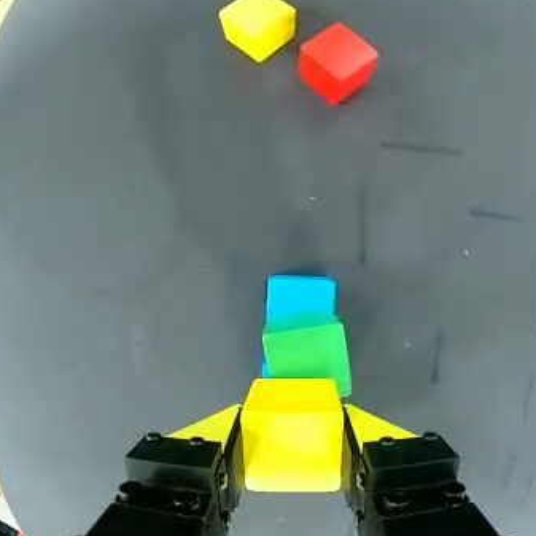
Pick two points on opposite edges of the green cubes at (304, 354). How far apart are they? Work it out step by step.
Actual size ~ 3.0 cm
Endpoints: (264, 354), (347, 354)
Size in the image = 347 - 264 = 83 px
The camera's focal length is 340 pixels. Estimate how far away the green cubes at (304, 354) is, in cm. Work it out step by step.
Distance from the camera = focal length * actual size / size in the image = 340 * 3.0 / 83 = 12.3 cm
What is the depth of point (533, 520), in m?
0.20
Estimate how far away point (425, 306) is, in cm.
18.0
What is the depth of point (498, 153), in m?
0.17
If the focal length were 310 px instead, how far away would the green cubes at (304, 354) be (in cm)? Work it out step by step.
Distance from the camera = focal length * actual size / size in the image = 310 * 3.0 / 83 = 11.2 cm
